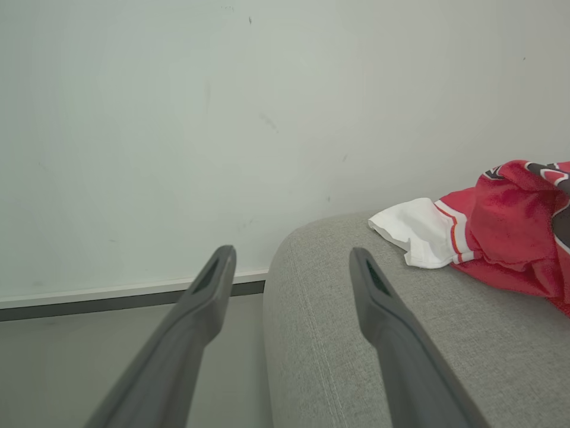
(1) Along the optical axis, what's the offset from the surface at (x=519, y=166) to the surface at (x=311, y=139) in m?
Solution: Roughly 0.392 m
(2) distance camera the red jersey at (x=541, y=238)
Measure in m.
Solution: Roughly 0.199 m
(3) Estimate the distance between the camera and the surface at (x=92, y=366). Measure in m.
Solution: Roughly 0.582 m
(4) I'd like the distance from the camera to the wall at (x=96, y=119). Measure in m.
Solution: Roughly 0.539 m
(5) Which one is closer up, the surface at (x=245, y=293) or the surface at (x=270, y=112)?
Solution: The surface at (x=270, y=112)
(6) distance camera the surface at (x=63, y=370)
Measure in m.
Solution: Roughly 0.576 m
